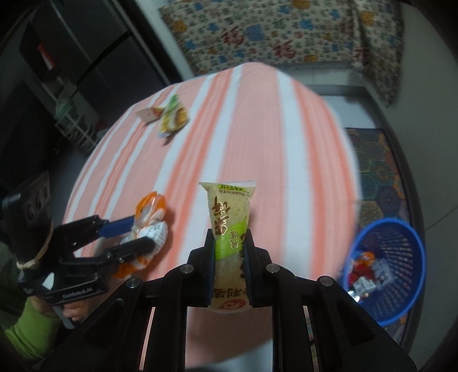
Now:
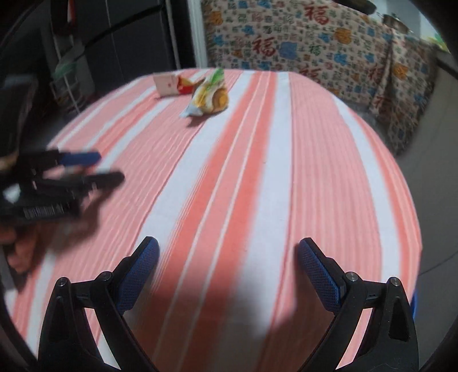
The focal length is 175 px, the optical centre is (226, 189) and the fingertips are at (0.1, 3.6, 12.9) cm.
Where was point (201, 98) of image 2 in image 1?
[164, 125]
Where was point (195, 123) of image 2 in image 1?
[168, 140]
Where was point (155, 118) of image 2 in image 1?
[145, 143]
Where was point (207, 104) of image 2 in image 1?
[170, 127]
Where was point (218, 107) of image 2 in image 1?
[181, 124]
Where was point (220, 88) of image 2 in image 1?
[179, 109]
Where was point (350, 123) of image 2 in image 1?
[286, 99]
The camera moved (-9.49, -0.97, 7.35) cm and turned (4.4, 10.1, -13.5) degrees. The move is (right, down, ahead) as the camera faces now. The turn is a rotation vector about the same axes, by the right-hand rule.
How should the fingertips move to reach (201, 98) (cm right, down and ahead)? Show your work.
Match in image 1: (164, 125)
Lens distortion: large, but it mostly cancels out here
Without the rotation = (164, 125) rotated by (-4.4, -10.1, 13.5) degrees = (146, 119)
Shift in x = 146 - 201 = -55 px
Pixels from centre = 146 - 226 = -80 px
Depth = (focal length * move right - pixels from centre * move ahead) / shift = (175 * (-9.49) - (-80) * 7.35) / (-55) = (-1660.75 - (-588)) / (-55) = -1072.75 / (-55) = 19.5 cm
Right of the camera ≈ -3.1 cm
Down from the camera ≈ -11.3 cm
Offset = (right, down, depth) - fingertips = (-3.1, -11.3, 19.5) - (0.1, 3.6, 12.9) = (-3.2, -14.9, 6.6) cm
If I closed now, would that point be between the fingertips? no
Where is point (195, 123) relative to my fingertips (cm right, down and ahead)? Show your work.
Match in image 1: (168, 140)
Lens distortion: small
Without the rotation = (168, 140) rotated by (-4.4, -10.1, 13.5) degrees = (146, 135)
Shift in x = 146 - 195 = -49 px
Pixels from centre = 146 - 226 = -80 px
Depth = (focal length * move right - pixels from centre * move ahead) / shift = (175 * (-9.49) - (-80) * 7.35) / (-49) = (-1660.75 - (-588)) / (-49) = -1072.75 / (-49) = 21.9 cm
Right of the camera ≈ -4.2 cm
Down from the camera ≈ -8.8 cm
Offset = (right, down, depth) - fingertips = (-4.2, -8.8, 21.9) - (0.1, 3.6, 12.9) = (-4.3, -12.4, 9.0) cm
If I closed now, would that point be between the fingertips? no
